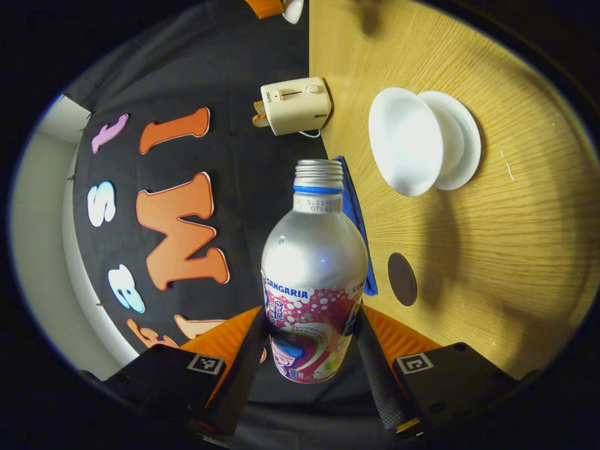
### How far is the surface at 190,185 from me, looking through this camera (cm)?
52.5

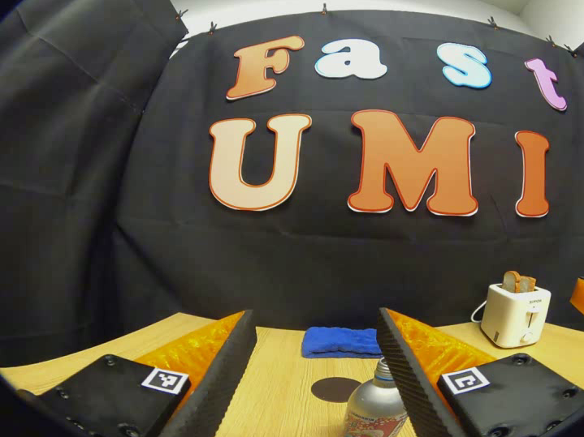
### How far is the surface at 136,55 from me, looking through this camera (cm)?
67.3

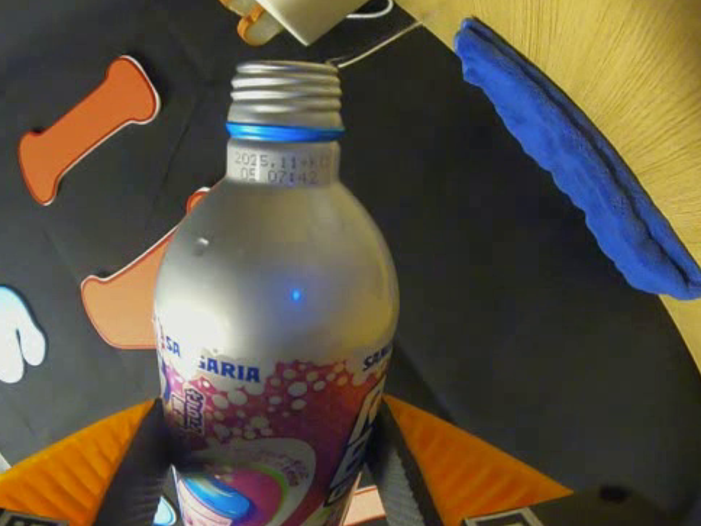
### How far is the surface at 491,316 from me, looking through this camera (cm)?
50.7

